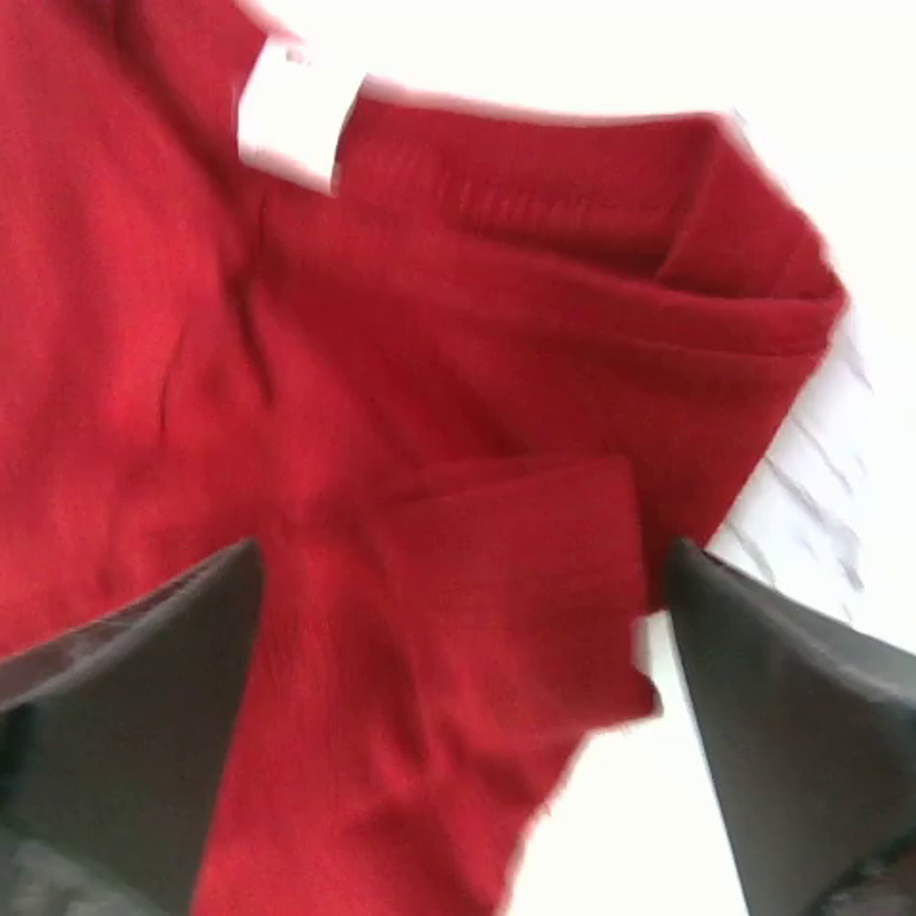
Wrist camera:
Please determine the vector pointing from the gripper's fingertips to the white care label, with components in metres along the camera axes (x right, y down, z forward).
-0.038, -0.101, 0.019
